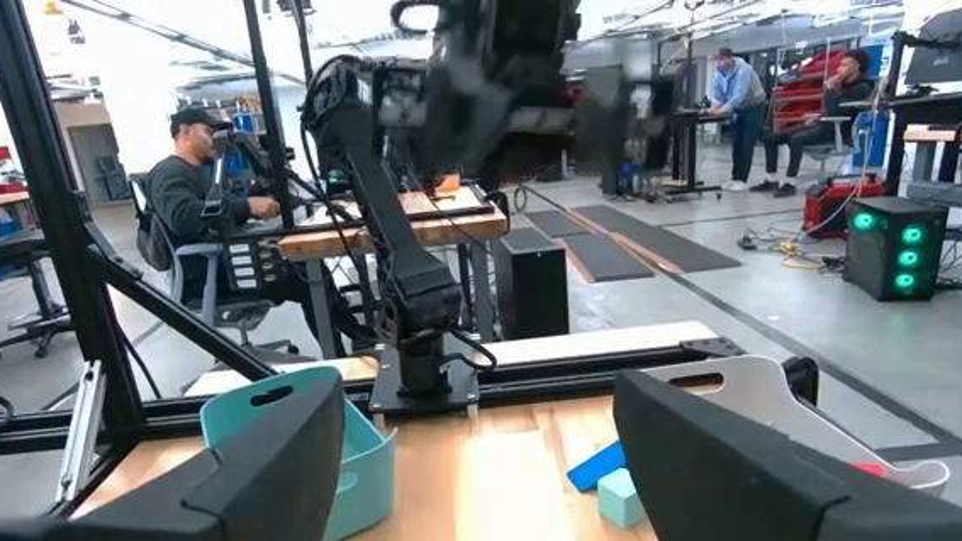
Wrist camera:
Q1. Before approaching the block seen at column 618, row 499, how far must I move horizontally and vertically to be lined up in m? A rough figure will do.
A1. 0.13m to the right and 0.24m down.

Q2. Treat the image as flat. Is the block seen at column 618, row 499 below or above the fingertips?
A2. Below.

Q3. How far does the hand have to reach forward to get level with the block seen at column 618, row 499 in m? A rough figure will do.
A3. 0.25m.

